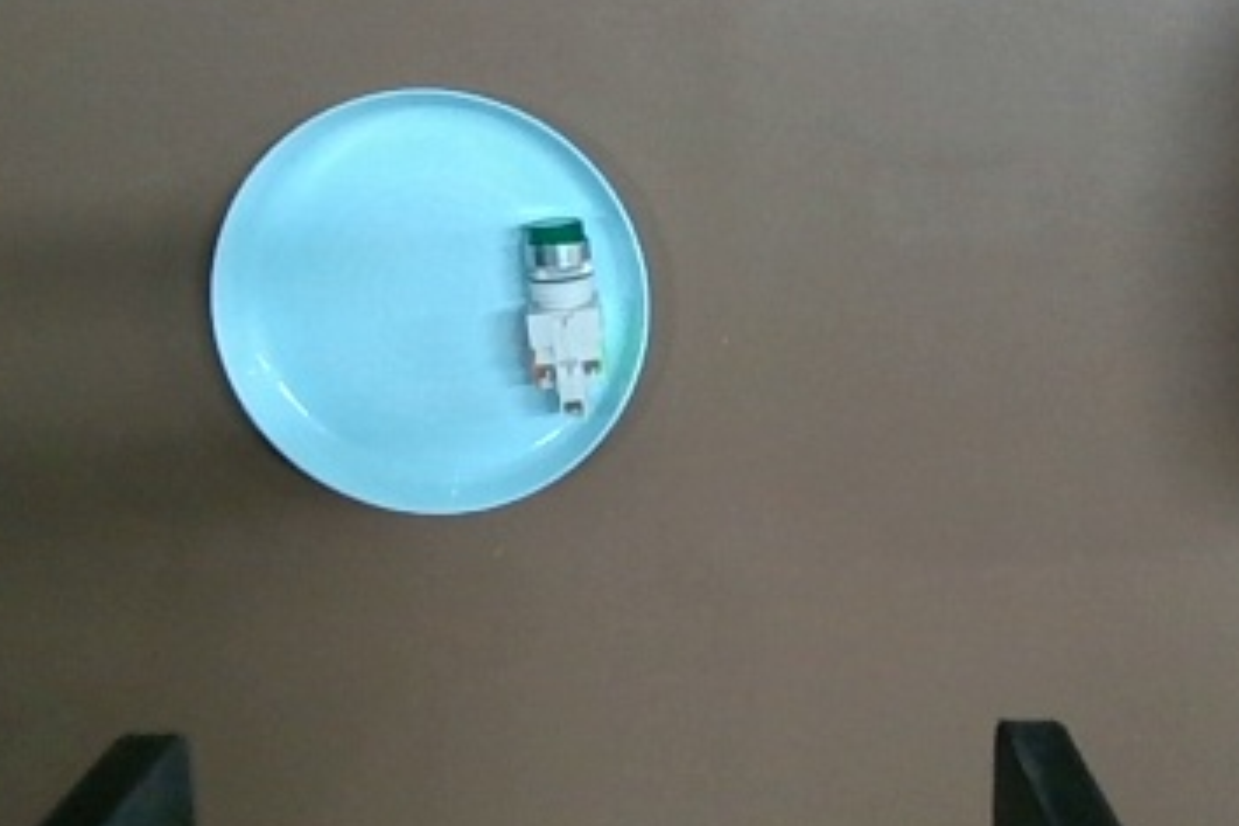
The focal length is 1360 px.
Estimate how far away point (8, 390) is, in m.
0.593
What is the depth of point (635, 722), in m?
0.628
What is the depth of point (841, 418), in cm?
60.2
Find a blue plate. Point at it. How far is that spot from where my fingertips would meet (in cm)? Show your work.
Where the fingertips would meet: at (601, 758), depth ≈ 16.4 cm
Blue plate: at (369, 299), depth ≈ 58.2 cm
Ahead = object depth - fingertip depth = 58.2 - 16.4 = 41.8 cm
Right of the fingertips ≈ -12.6 cm
Down from the fingertips ≈ -4.0 cm
Distance = √(ahead² + right² + down²) = √(41.8² + (-12.6)² + (-4.0)²) = 43.8 cm
